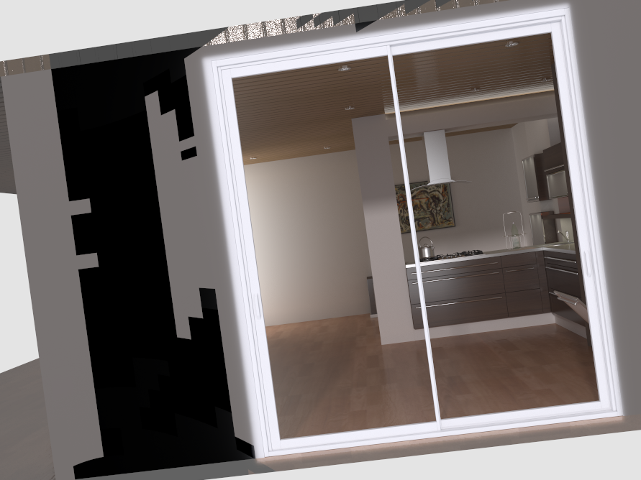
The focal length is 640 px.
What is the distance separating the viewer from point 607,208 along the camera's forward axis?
3976mm

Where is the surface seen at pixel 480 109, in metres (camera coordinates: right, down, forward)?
(1.87, -1.53, 7.41)

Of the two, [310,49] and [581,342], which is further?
[581,342]

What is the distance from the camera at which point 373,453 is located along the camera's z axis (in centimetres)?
411

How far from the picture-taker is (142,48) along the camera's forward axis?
13.7ft

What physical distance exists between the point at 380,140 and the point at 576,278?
2.70 meters

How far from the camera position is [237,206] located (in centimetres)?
417

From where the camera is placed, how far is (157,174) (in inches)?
164

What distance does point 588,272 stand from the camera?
403cm

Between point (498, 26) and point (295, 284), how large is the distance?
704 cm

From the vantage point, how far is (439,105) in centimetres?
738

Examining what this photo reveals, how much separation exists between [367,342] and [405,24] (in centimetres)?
461

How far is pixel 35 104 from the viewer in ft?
13.9

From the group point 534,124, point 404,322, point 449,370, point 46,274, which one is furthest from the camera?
point 534,124

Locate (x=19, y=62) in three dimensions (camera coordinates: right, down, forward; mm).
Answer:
(-1976, -1170, 4229)

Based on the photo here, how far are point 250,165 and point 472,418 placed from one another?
7212mm

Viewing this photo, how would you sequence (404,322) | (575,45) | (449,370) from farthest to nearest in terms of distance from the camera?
(404,322)
(449,370)
(575,45)

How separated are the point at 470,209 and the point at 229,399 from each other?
7.04 m

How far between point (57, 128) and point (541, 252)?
211 inches

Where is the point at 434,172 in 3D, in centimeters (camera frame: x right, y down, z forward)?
(135, -80, 753)

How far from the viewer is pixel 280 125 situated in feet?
24.1

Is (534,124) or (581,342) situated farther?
(534,124)

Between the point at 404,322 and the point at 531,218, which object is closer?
the point at 404,322
